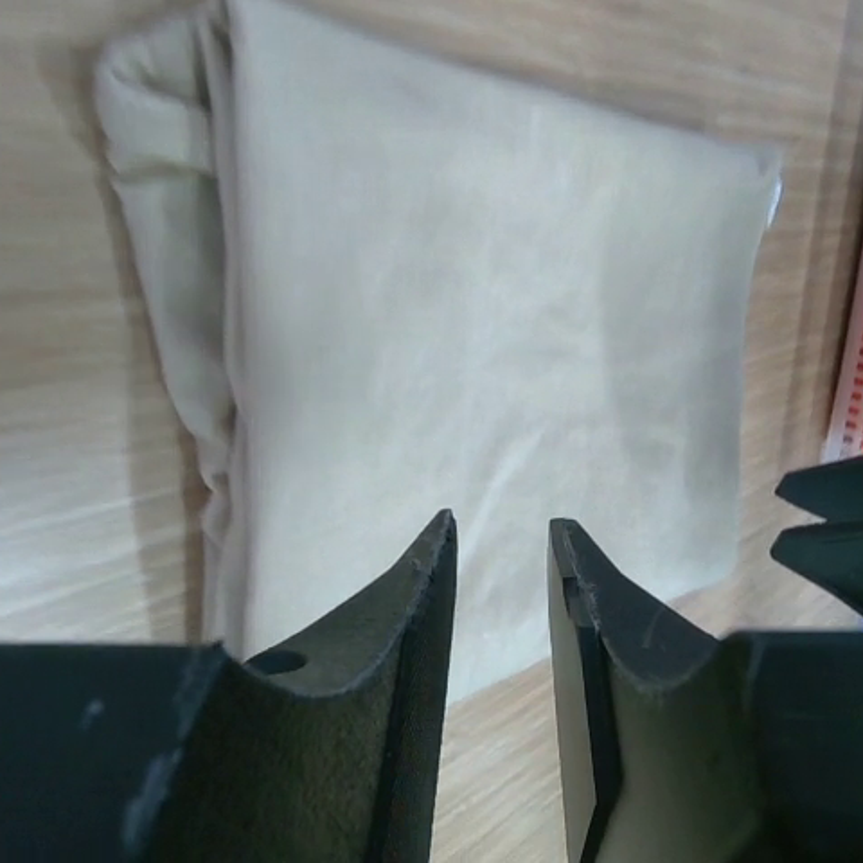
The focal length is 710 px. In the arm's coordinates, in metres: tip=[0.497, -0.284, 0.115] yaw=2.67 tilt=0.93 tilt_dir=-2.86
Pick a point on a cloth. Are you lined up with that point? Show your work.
Cloth: at (437, 283)
Spot straight below the gripper: (327, 446)
Gap right in the image ≈ 0.039 m
Gap up in the image ≈ 0.042 m
Image right, in the arm's axes = (cos(yaw), sin(yaw)) = (cos(2.67), sin(2.67)) = (-0.891, 0.454)
Image up, in the arm's axes = (-sin(yaw), cos(yaw)) = (-0.454, -0.891)
Move = gap right · image right + gap up · image up = 0.039 · (-0.891, 0.454) + 0.042 · (-0.454, -0.891) = (-0.054, -0.020) m
New position = tip + move = (0.497, -0.284) + (-0.054, -0.020) = (0.443, -0.304) m
Length of the move = √((-0.054)² + (-0.020)²) = 0.058 m
Lined up (within 0.02 m)? 0.058 ≥ 0.02, so no
